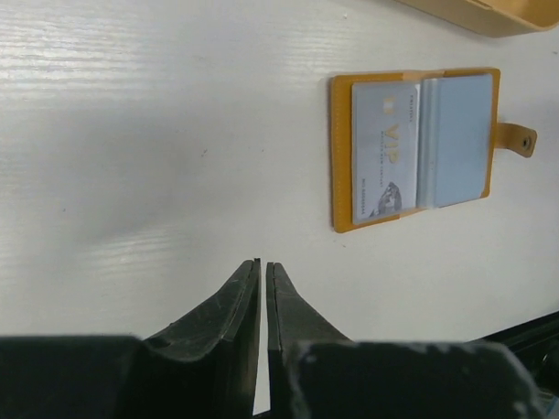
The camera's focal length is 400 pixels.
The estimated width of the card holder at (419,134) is ten centimetres.
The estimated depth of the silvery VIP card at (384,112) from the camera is twenty-six centimetres.
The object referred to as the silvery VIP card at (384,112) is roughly nine centimetres long.
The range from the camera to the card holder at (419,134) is twenty-eight centimetres.
